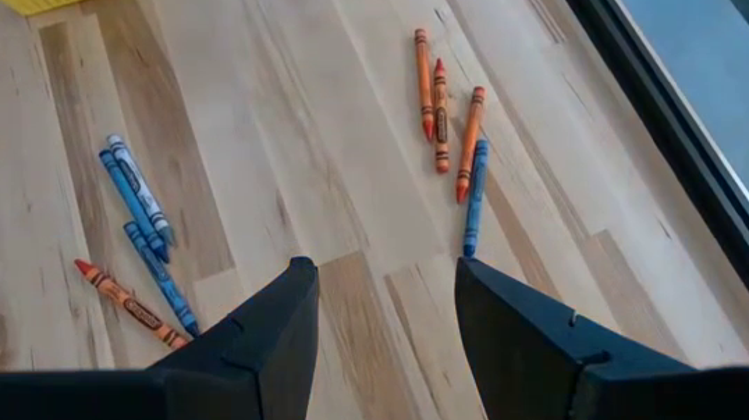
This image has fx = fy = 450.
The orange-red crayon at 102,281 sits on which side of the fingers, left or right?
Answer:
left
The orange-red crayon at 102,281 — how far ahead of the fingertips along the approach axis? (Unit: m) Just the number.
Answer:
0.153
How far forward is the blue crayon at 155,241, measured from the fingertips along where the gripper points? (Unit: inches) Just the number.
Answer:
6.7
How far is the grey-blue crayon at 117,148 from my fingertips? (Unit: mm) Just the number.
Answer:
272
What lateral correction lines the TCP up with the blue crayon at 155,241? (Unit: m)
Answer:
left: 0.139
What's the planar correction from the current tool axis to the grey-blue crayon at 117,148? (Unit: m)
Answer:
left: 0.173, then down: 0.021
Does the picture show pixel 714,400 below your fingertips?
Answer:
yes
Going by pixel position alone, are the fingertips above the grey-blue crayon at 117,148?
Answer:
no
